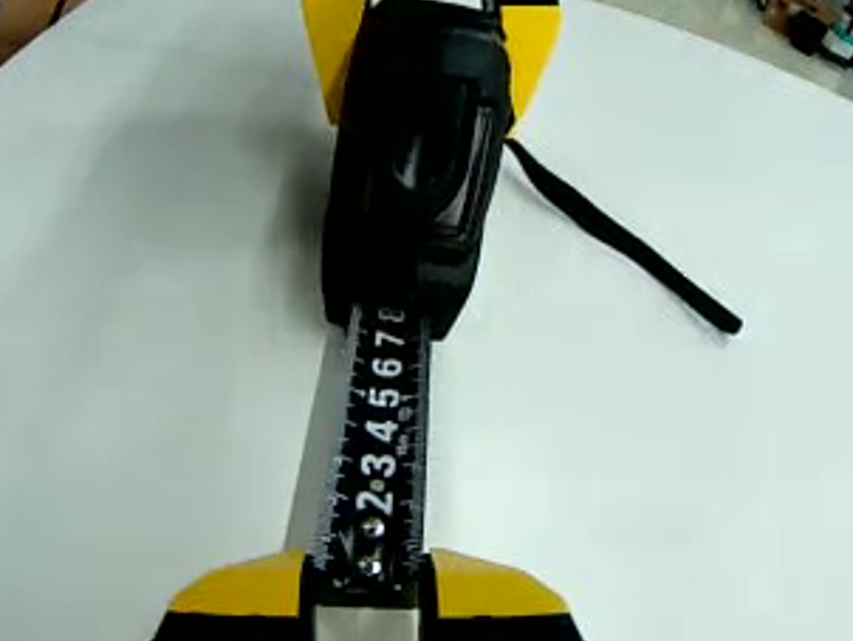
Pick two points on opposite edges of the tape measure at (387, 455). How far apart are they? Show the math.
Actual size ≈ 2.1 cm
Endpoints: (337, 454), (425, 457)
Size in pixels = √((425 - 337)² + (457 - 454)²) = 88 px
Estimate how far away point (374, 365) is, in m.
0.157
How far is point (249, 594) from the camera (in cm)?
8.4
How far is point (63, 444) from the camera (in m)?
0.147
